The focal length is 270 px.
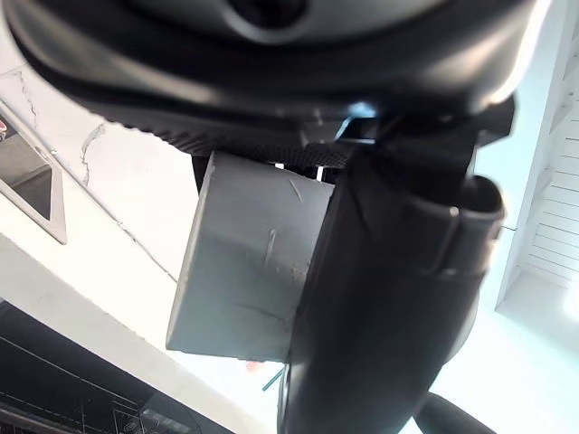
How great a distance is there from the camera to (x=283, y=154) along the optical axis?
0.07 m

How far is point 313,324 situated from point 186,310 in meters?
0.04

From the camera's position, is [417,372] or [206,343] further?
[206,343]

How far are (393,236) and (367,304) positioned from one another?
15 millimetres

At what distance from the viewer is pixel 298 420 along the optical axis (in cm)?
7.2

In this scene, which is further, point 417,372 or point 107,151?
point 107,151

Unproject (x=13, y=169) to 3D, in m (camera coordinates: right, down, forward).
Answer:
(-0.528, -0.105, 0.500)

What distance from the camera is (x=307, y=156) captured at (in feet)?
0.24

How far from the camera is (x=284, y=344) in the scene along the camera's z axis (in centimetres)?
8.4

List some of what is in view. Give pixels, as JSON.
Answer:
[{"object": "cup", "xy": [245, 261]}]

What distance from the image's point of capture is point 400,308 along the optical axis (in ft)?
0.17

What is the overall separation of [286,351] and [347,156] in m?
0.06

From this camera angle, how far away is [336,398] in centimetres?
6.4

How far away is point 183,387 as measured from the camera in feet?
1.29

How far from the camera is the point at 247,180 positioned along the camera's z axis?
81 millimetres

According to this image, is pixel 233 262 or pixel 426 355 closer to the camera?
pixel 426 355

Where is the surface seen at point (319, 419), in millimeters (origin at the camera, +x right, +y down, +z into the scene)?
(5, 48, 68)
